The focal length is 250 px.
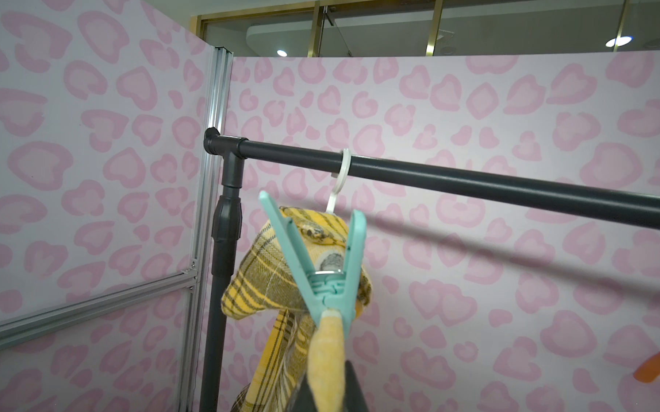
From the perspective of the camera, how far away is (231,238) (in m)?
0.291

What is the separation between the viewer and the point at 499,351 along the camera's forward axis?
1.451 ft

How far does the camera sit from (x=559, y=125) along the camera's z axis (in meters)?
0.416

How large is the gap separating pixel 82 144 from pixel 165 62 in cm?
22.4

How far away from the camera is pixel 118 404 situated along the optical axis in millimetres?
542

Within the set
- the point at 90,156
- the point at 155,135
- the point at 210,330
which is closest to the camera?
the point at 210,330

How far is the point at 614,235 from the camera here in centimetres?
39.0

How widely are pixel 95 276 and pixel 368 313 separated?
1.801 feet

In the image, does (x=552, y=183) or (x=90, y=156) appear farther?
(x=90, y=156)

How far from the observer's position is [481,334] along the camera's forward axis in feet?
1.486

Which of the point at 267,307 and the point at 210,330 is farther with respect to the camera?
the point at 210,330

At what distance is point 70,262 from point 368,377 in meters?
0.611

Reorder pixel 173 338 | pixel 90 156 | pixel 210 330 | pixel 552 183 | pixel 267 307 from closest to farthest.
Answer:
pixel 267 307 < pixel 552 183 < pixel 210 330 < pixel 90 156 < pixel 173 338

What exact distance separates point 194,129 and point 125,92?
0.152m

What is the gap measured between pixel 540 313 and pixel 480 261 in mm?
118

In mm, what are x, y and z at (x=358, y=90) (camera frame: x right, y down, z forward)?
(60, -230, 532)

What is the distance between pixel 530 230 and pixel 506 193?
34.1cm

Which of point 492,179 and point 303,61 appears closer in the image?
point 492,179

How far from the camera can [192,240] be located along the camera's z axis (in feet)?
2.115

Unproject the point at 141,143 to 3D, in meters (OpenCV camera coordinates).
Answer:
(-0.390, -0.120, 0.501)

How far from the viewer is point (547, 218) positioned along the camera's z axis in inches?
16.60

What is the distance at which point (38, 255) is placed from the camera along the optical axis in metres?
0.391

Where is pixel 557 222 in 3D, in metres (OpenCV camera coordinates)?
(0.382, 0.026, 0.417)
